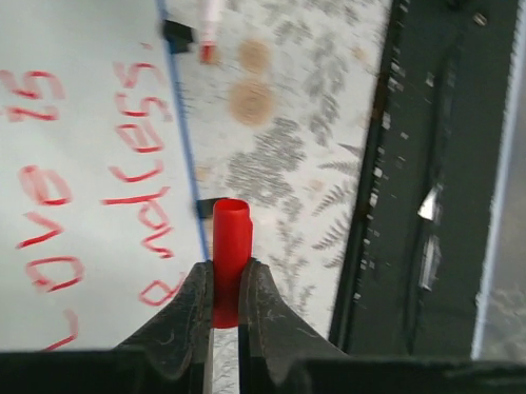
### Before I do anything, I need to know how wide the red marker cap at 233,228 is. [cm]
Approx. 1.0 cm.

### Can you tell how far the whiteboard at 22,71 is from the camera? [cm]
Approx. 24.9 cm.

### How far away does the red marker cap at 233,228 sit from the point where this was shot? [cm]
Approx. 13.4 cm.

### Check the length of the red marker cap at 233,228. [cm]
Approx. 3.8 cm.

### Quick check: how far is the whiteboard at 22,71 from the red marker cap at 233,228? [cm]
Approx. 18.5 cm.

